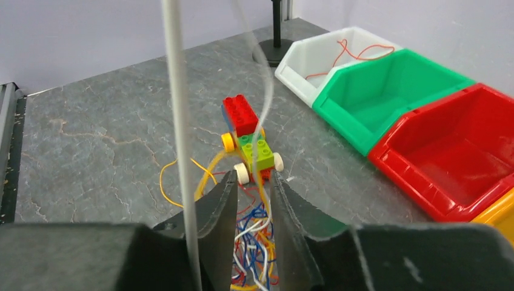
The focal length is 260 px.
### What is the fingertip distance to the yellow bin at (x=497, y=216)? (in inches)
9.5

### Checking: how far is the white bin at (x=313, y=53) from my camera right now? (in inches)
19.2

### Determine the left-right offset of the white bin at (x=313, y=53) from the fingertips. (in inches) Positive means right.
4.3

